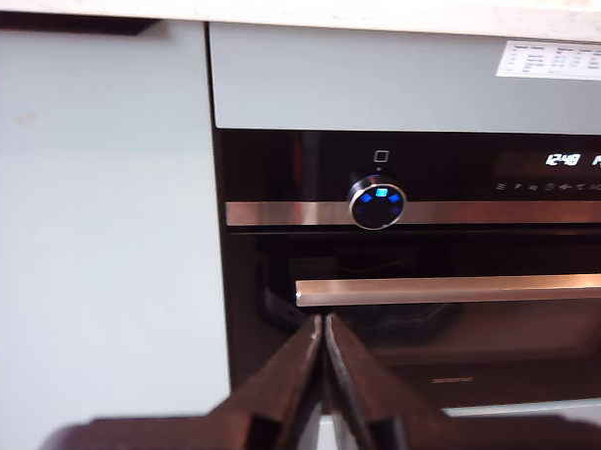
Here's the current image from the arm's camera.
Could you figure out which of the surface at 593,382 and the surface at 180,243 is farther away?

surface at 593,382

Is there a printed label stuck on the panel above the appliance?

Yes, a white one

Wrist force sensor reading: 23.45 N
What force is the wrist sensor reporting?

23.45 N

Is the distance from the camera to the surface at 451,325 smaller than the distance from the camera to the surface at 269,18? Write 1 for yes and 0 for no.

0

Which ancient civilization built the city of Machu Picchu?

Machu Picchu was built by the Inca civilization.

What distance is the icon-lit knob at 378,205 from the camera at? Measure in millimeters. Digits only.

354

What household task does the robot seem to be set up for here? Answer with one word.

Cooking

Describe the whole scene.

A built-in appliance with a dark glass front, a metallic handle and a round control knob is set among pale cabinet panels. A light countertop runs along the top, and a printed label is stuck to the panel above the appliance. The dark gripper fingers are visible at the bottom of the view.

